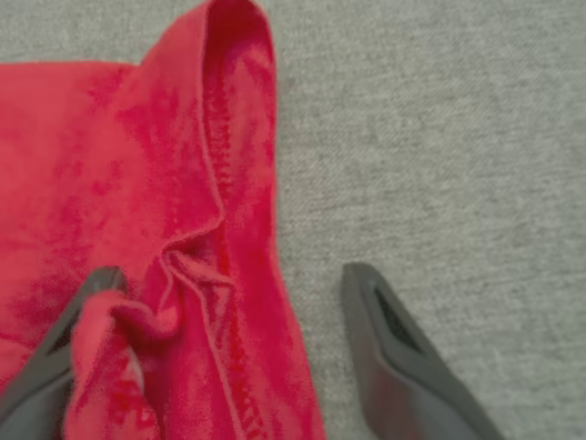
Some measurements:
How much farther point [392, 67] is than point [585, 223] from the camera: 2.5 centimetres.
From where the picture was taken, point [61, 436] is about 7.3 centimetres away.
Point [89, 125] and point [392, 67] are 7.1 centimetres apart.
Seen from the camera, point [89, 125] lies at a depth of 12.0 centimetres.
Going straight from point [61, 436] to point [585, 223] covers 9.7 centimetres.
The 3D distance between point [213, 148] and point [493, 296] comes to 6.0 centimetres.
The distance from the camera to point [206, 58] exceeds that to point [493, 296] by 2.5 centimetres.
